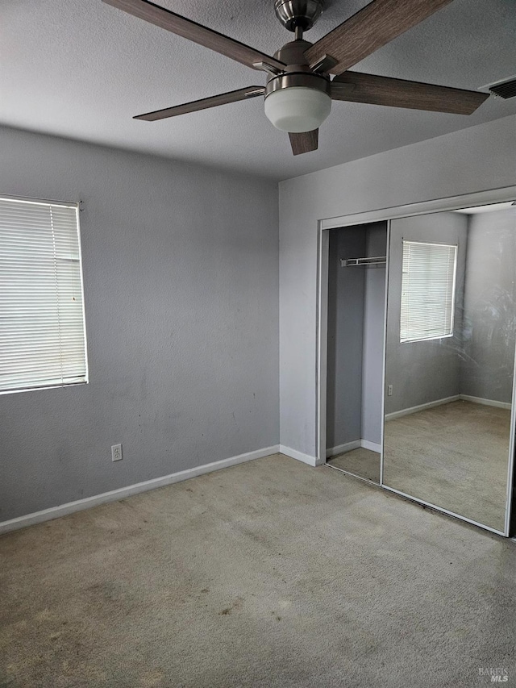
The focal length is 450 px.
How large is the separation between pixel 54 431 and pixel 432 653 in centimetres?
246

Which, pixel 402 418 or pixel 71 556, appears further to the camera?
pixel 402 418

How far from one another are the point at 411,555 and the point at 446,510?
2.02ft

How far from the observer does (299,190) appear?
3.87m

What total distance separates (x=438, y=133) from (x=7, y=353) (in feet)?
9.84

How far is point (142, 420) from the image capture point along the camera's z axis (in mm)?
3410

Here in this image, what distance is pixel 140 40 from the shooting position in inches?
67.7

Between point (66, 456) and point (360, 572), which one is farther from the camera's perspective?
point (66, 456)

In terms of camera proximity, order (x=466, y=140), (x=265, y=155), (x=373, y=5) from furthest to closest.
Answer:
1. (x=265, y=155)
2. (x=466, y=140)
3. (x=373, y=5)

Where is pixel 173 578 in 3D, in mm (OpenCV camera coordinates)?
(-446, 1243, 2406)

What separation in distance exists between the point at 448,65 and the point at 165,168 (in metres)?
2.07

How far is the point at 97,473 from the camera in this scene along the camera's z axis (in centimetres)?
322

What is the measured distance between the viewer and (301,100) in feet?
4.40

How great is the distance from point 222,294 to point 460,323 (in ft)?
5.98

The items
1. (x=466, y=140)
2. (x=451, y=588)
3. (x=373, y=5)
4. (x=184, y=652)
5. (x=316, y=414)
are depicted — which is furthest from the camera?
(x=316, y=414)

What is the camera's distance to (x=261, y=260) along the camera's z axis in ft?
13.1

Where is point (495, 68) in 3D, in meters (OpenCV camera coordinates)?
(1.03, -1.20, 1.97)

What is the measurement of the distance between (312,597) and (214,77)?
2503mm

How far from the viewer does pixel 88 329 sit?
122 inches

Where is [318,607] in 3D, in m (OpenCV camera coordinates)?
(0.29, 1.26, 2.17)

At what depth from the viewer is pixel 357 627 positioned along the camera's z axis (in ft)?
6.71

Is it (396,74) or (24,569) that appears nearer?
(396,74)

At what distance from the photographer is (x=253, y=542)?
2.75 metres
